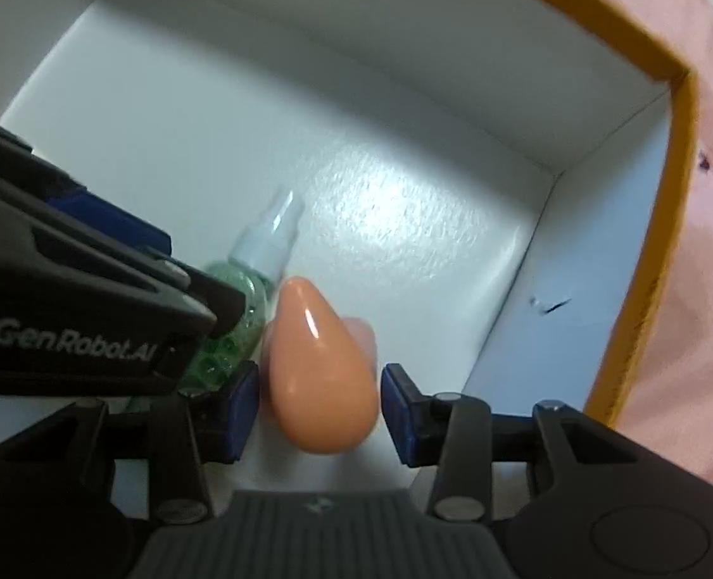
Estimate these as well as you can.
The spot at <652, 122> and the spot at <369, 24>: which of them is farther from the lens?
spot at <369, 24>

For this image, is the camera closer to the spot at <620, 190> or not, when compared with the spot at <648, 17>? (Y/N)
Y

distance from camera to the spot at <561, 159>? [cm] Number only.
21.7

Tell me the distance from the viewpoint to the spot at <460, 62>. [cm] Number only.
19.3

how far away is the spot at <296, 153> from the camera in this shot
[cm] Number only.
22.1

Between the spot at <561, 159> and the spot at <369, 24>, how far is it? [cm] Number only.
11.4

